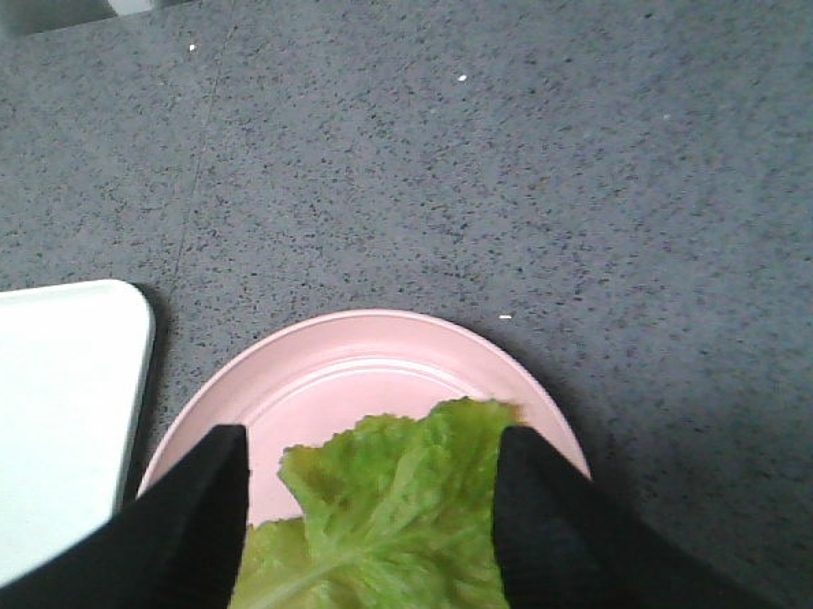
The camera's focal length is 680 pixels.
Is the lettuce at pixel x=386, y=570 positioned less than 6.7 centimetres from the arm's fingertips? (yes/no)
no
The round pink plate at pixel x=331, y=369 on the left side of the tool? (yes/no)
yes
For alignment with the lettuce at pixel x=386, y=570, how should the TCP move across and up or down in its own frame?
0.6 centimetres to the right, 11.5 centimetres down
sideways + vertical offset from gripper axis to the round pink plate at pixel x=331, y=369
1.7 centimetres to the left, 7.0 centimetres down
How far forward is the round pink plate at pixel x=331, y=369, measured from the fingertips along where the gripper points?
~18.2 centimetres
